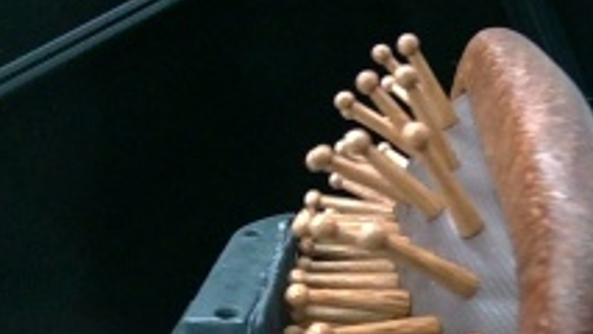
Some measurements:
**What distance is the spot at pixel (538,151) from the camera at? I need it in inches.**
2.9 inches

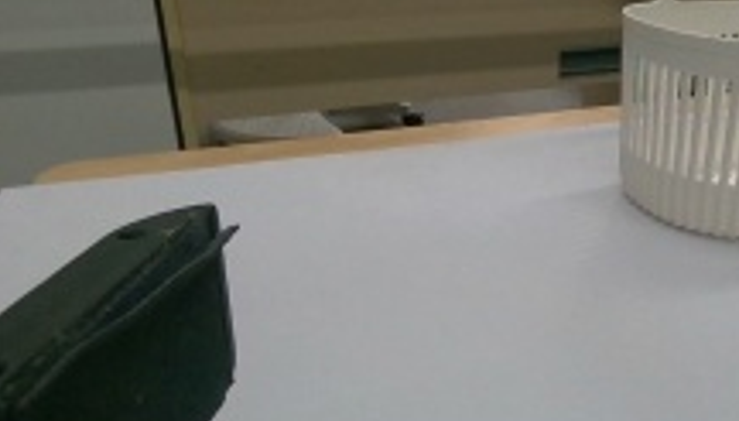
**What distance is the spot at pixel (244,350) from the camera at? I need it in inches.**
11.7 inches

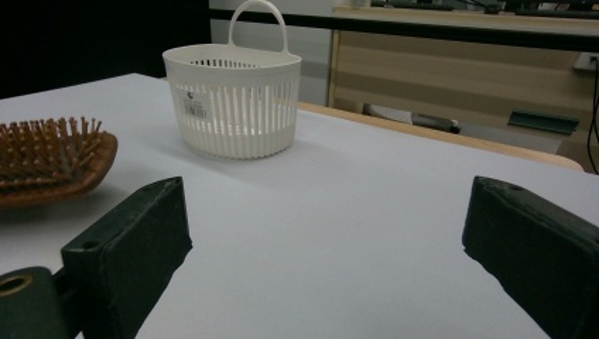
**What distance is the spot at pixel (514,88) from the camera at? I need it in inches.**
47.0 inches

